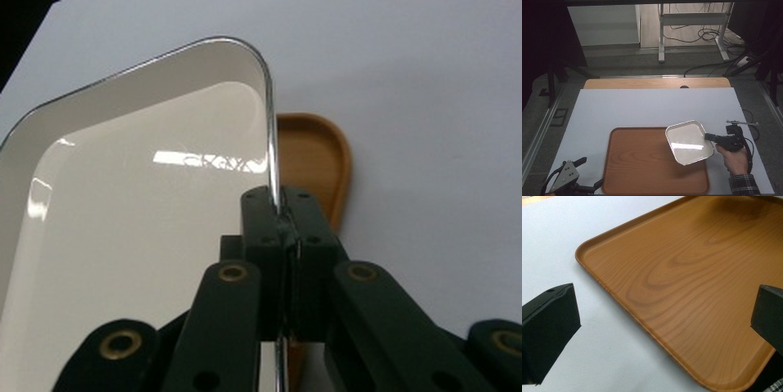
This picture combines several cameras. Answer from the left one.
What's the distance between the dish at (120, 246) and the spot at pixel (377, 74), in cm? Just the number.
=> 15.8
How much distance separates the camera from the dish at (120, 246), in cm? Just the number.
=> 16.9
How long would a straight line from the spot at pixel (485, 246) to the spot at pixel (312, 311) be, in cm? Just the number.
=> 9.3
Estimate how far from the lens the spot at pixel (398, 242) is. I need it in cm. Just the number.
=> 15.1
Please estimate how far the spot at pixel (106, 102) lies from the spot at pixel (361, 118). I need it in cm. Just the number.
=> 13.7
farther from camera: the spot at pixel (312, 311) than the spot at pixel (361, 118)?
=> nope
